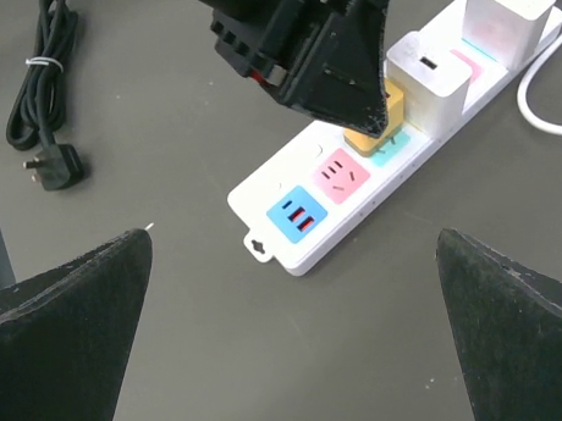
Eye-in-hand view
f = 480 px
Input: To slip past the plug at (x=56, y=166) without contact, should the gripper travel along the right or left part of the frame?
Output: Right.
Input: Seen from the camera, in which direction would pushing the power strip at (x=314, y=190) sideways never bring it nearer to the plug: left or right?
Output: Right.
